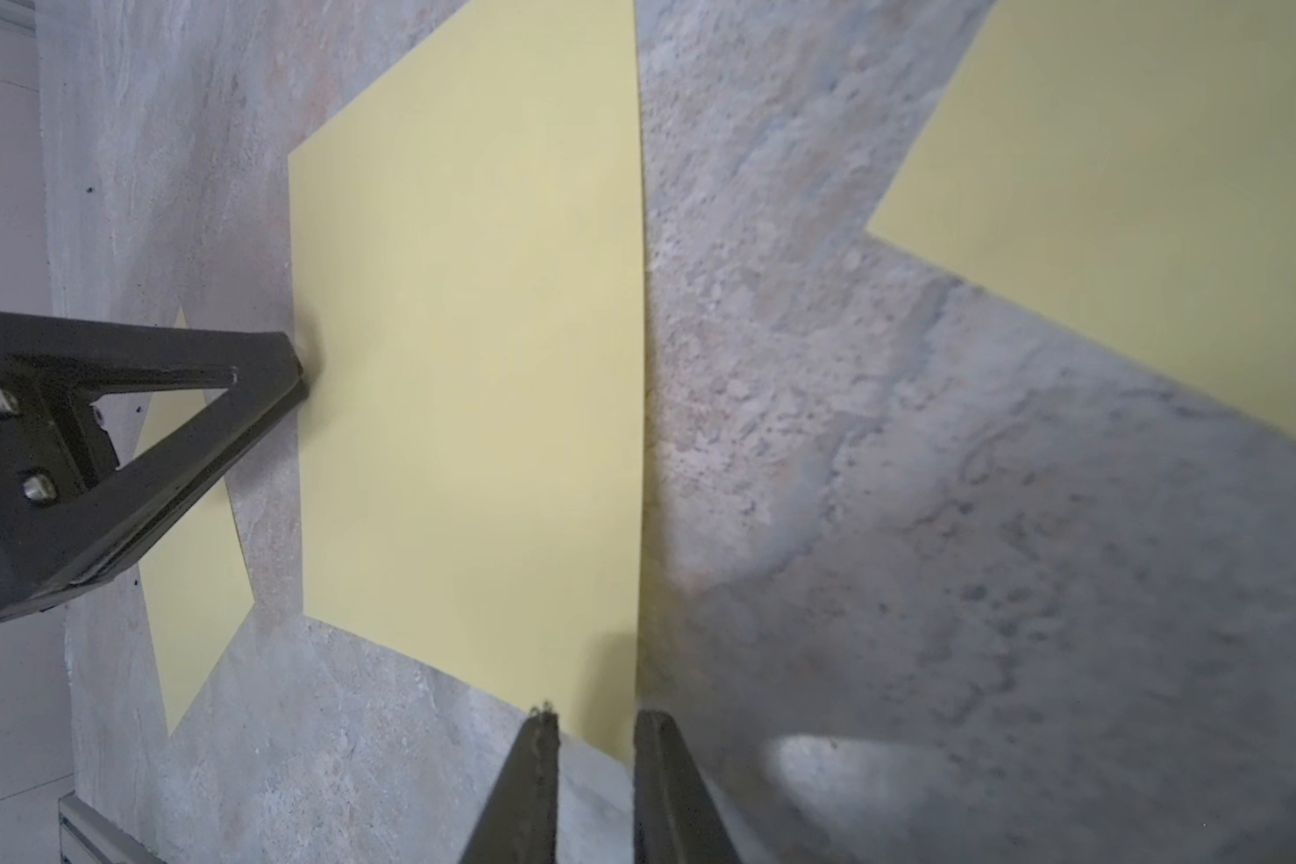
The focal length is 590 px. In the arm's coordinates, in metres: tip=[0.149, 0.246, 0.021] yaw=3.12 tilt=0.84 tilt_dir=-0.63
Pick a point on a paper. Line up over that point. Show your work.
Paper: at (1184, 164)
Spot straight below the gripper: (647, 707)
Offset right in the image ≈ 0.066 m
Offset up in the image ≈ 0.074 m
Image right, in the arm's axes = (cos(yaw), sin(yaw)) = (cos(3.12), sin(3.12)) = (-1.000, 0.022)
Image up, in the arm's axes = (-sin(yaw), cos(yaw)) = (-0.022, -1.000)
Move = offset right · image right + offset up · image up = 0.066 · (-1.000, 0.022) + 0.074 · (-0.022, -1.000) = (-0.068, -0.073) m
Target = tip + move = (0.149, 0.246) + (-0.068, -0.073) = (0.081, 0.173) m
Distance to move = √((-0.068)² + (-0.073)²) = 0.100 m
Lined up before the move (within 0.02 m)? 0.100 ≥ 0.02, so no
